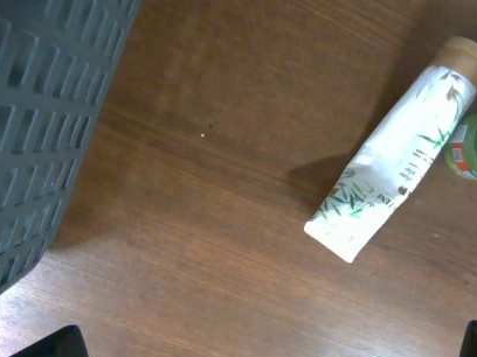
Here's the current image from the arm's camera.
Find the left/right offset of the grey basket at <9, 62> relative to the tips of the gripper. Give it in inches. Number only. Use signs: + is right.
-5.0
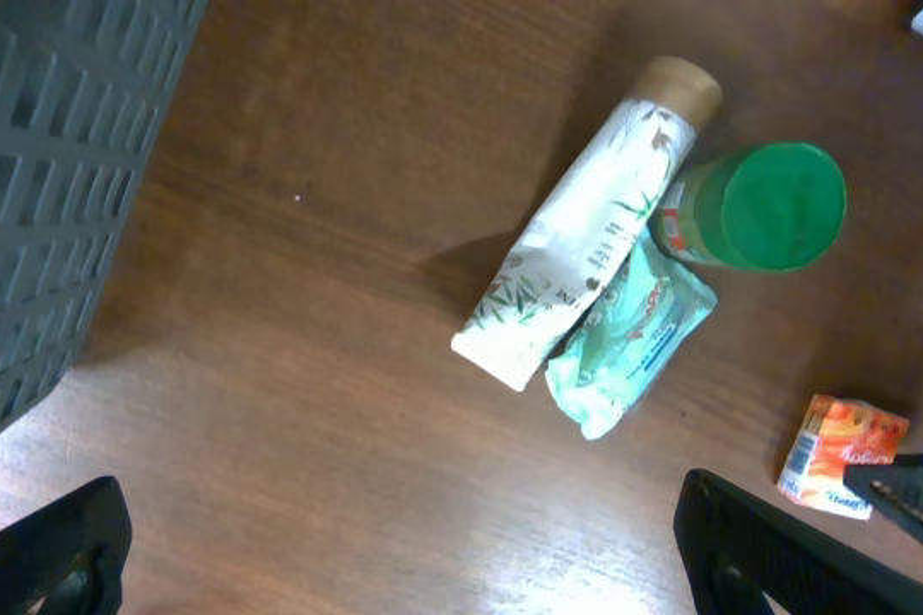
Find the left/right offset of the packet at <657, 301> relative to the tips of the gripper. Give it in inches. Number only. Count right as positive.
5.8
